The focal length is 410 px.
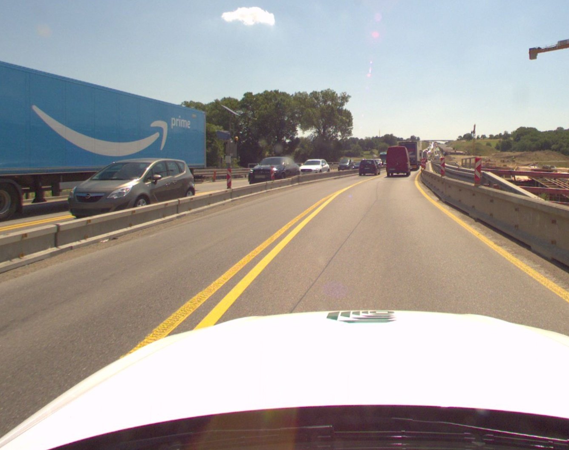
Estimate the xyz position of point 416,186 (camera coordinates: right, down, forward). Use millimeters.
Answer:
(6926, -1869, 20619)

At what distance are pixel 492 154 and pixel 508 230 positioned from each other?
9.93ft

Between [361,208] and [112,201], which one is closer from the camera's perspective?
[112,201]

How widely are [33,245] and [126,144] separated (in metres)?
9.78

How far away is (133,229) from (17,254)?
287 centimetres

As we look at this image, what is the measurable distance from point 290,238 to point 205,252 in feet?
5.35

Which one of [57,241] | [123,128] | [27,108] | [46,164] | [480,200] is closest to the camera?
[57,241]

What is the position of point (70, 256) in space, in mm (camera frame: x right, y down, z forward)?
(-3311, 424, 7508)

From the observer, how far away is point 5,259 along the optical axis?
6733 mm

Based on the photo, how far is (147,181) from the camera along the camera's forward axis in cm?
1197

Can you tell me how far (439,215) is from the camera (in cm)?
1028

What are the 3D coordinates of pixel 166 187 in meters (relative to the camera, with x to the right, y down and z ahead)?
(-3.26, -1.13, 12.64)

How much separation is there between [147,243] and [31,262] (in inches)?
72.8

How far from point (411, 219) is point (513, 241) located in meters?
3.07

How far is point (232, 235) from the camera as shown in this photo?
8690 millimetres

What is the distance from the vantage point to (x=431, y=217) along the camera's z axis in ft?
33.2

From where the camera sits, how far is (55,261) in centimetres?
720

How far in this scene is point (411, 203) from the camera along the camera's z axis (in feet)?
44.0

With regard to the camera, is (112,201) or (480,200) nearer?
(480,200)

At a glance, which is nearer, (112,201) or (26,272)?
(26,272)

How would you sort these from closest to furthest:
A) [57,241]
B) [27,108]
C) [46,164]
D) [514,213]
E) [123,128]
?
[514,213] < [57,241] < [27,108] < [46,164] < [123,128]

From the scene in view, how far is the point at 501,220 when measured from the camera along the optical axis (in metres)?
7.89

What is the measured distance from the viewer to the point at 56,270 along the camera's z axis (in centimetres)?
659
